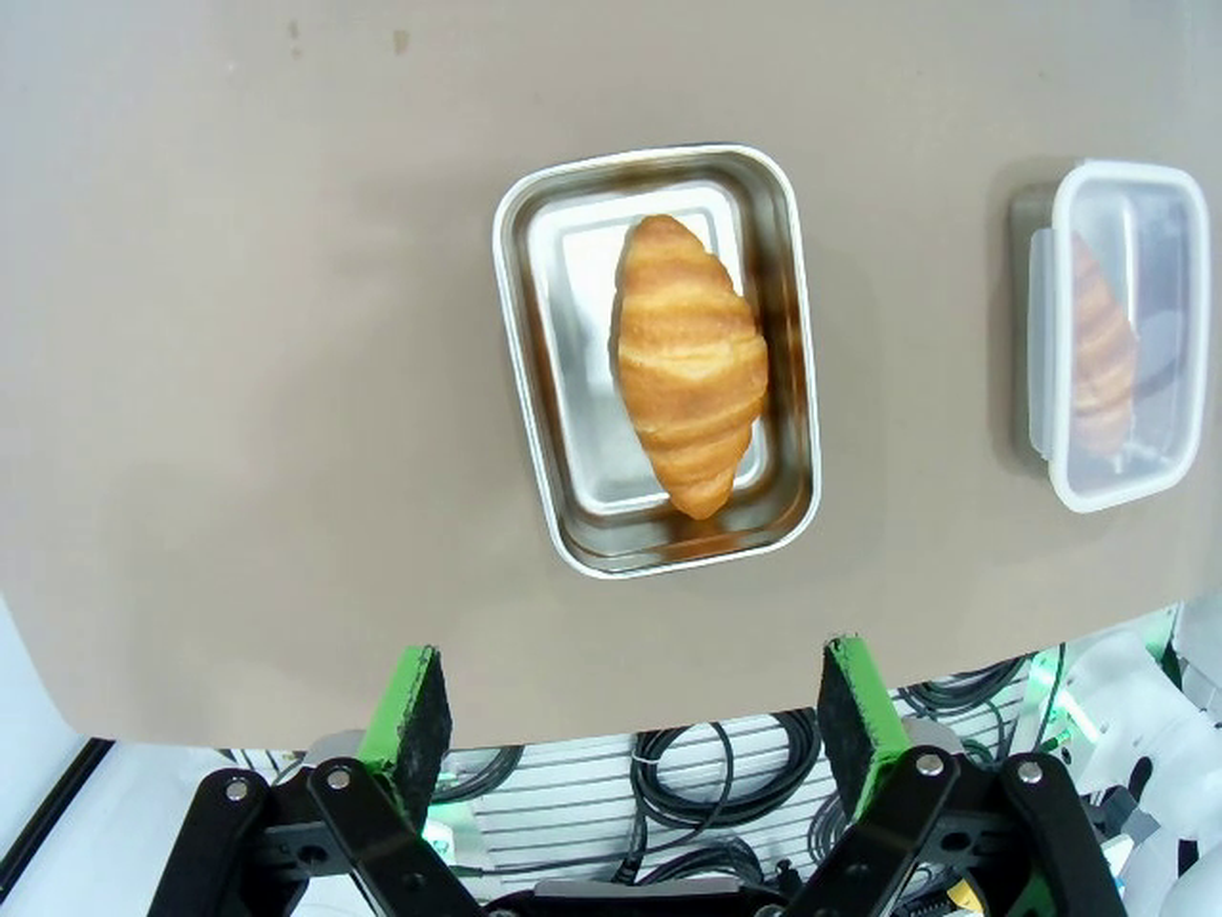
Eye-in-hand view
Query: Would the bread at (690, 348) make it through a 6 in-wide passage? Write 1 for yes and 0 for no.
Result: 1
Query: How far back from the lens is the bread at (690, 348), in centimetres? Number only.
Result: 29.3
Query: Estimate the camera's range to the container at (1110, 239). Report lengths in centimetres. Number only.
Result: 33.2
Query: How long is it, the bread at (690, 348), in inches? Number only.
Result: 5.3
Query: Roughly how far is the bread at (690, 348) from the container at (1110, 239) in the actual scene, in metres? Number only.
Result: 0.290
